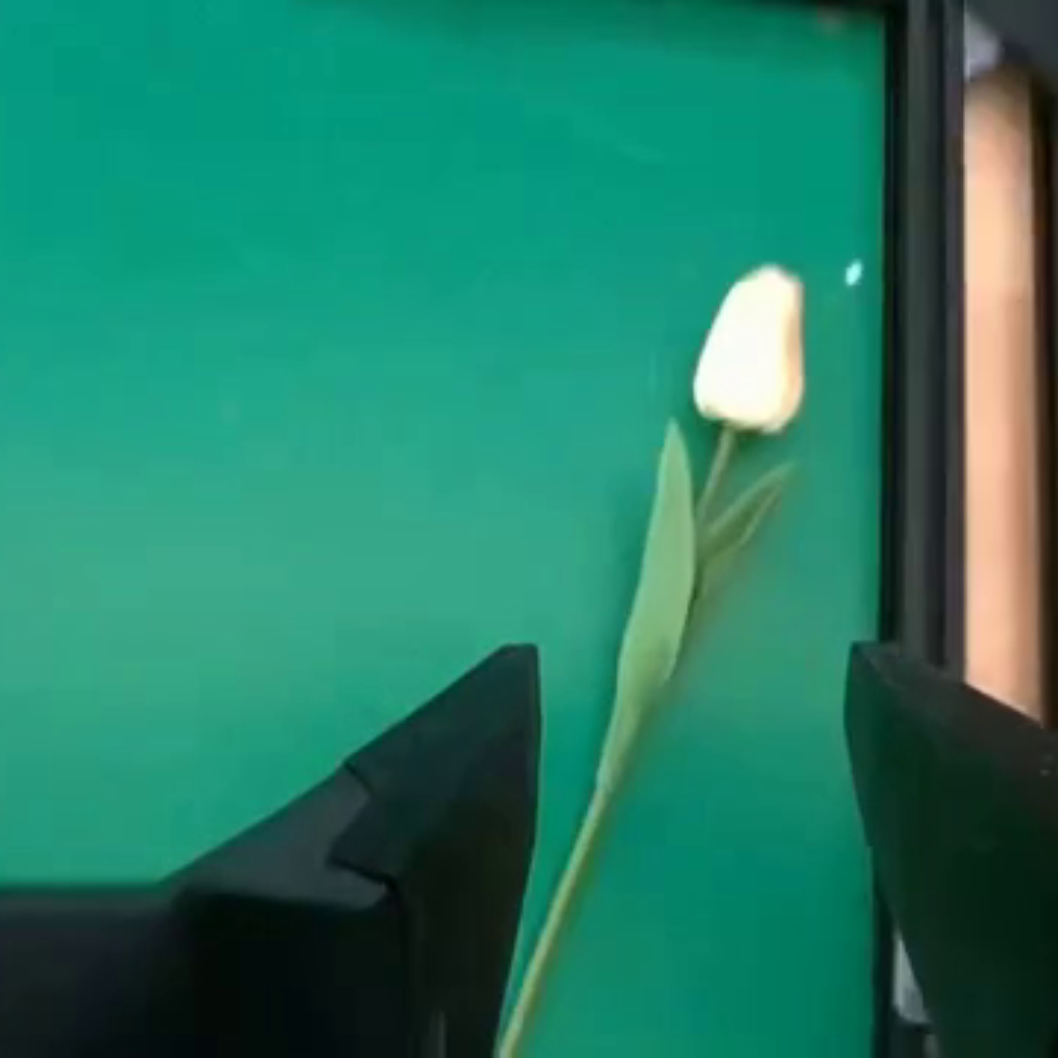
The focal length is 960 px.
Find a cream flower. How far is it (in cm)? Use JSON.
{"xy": [750, 348], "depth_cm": 29.6}
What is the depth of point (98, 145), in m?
0.308
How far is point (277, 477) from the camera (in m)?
0.296
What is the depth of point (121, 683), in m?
0.281
